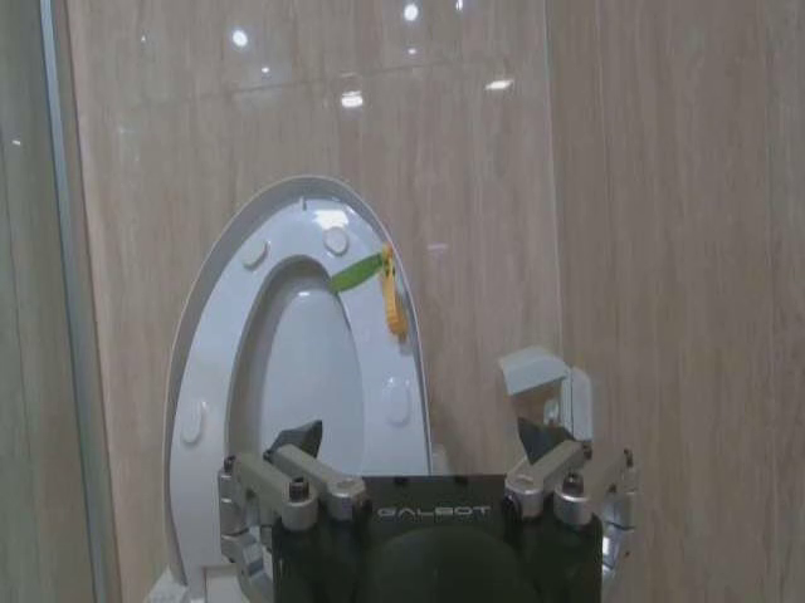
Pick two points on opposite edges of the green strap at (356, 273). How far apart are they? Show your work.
Physical size ≈ 8.2 cm
Edge pixels: (331, 288), (381, 260)
Apparent size = √((381 − 331)² + (288 − 260)²) = 57 px
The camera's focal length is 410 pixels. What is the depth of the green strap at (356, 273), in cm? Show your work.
Depth = focal length × physical size ÷ apparent size = 410 × 8.2 ÷ 57 = 59.0 cm
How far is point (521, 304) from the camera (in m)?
0.890
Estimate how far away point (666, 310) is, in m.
0.485
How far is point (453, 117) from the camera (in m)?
0.888
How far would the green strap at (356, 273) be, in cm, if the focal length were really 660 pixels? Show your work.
Depth = focal length × physical size ÷ apparent size = 660 × 8.2 ÷ 57 = 94.9 cm
